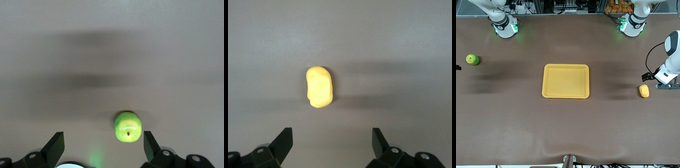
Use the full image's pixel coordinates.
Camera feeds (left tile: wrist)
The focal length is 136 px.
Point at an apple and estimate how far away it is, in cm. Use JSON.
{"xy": [128, 126], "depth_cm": 36.0}
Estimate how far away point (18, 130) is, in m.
0.46
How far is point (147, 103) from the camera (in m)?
0.40
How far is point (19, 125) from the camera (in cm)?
45.3
